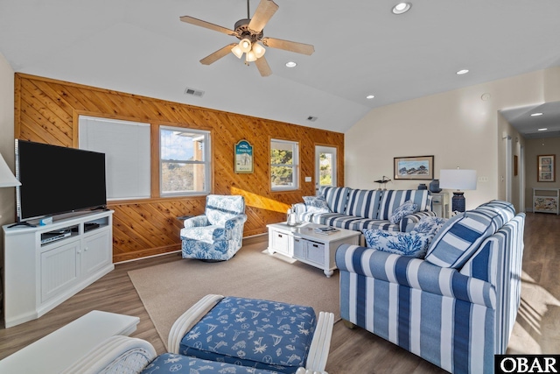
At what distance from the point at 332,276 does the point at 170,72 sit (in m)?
3.70

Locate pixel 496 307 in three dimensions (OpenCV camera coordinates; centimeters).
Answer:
(122, 68, 144)

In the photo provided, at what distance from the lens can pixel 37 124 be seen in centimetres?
325

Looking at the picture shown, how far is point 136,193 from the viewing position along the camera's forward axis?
4.07 m

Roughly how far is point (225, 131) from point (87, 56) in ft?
7.69

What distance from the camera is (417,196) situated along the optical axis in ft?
13.6

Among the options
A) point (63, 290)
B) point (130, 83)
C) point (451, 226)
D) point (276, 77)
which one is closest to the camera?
point (451, 226)

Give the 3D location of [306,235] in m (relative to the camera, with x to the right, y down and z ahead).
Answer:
(0.36, 0.65, 3.46)

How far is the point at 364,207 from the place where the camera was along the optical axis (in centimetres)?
460

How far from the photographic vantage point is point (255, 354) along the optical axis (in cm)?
115

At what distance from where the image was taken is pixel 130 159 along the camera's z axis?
403cm

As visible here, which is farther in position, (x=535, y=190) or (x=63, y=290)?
(x=535, y=190)

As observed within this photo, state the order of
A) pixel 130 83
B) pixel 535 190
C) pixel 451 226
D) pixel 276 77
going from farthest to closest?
1. pixel 535 190
2. pixel 276 77
3. pixel 130 83
4. pixel 451 226

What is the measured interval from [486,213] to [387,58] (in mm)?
3048

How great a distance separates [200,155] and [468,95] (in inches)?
222

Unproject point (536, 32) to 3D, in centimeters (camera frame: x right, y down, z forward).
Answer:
(335, -201, 334)

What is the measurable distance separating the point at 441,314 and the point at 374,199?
10.2 feet

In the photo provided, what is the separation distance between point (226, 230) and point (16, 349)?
2.19 m

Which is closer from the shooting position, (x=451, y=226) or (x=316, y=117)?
(x=451, y=226)

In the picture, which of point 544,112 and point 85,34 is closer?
point 85,34

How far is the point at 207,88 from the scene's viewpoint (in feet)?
14.3

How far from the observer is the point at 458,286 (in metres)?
1.47

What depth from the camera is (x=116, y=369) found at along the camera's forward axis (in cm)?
84
